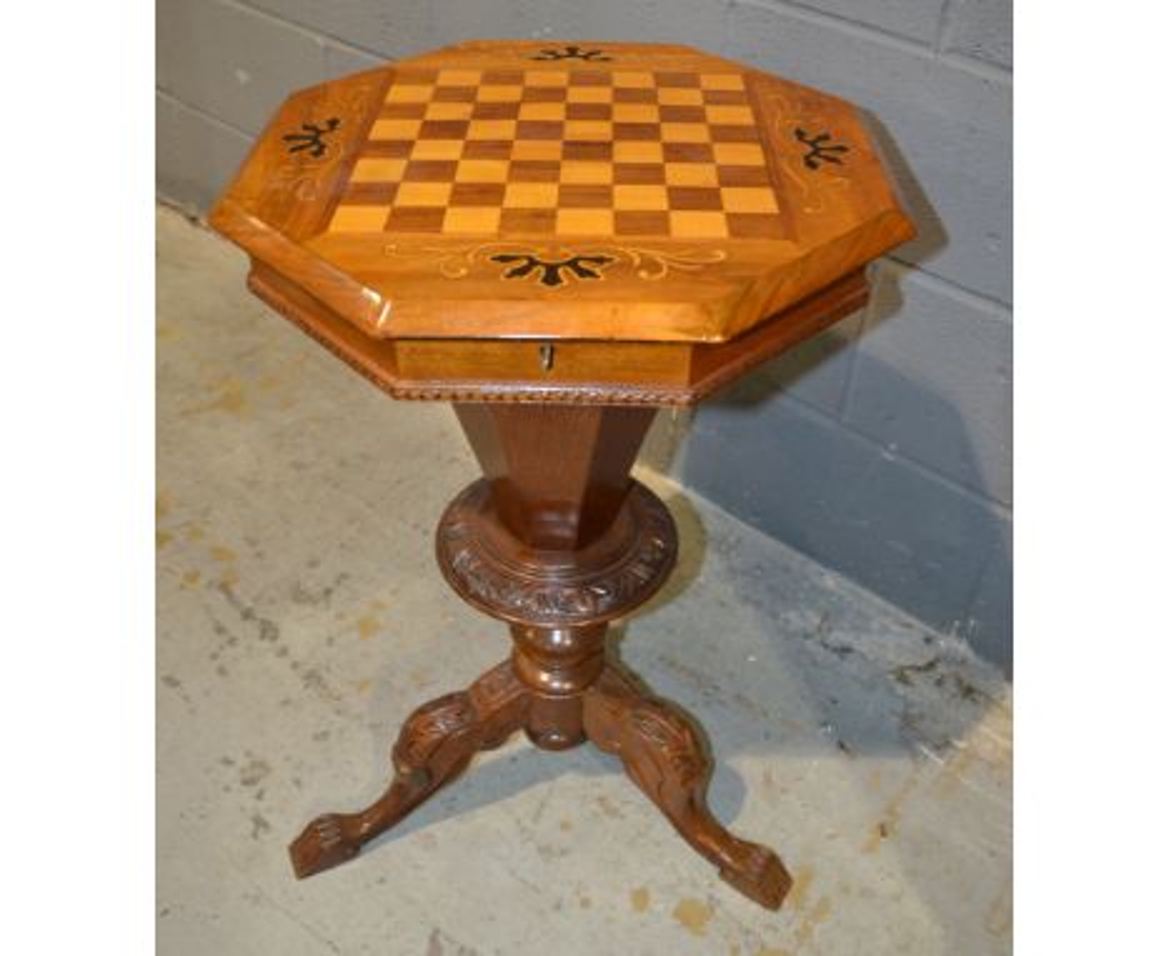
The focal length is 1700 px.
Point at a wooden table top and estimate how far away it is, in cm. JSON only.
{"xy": [564, 196], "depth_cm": 116.3}
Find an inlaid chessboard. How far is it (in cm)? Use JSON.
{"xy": [564, 156], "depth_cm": 121.2}
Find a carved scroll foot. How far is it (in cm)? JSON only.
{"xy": [676, 779], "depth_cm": 144.8}
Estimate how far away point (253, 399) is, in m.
2.016
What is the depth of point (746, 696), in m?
1.650
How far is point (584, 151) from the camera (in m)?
1.219
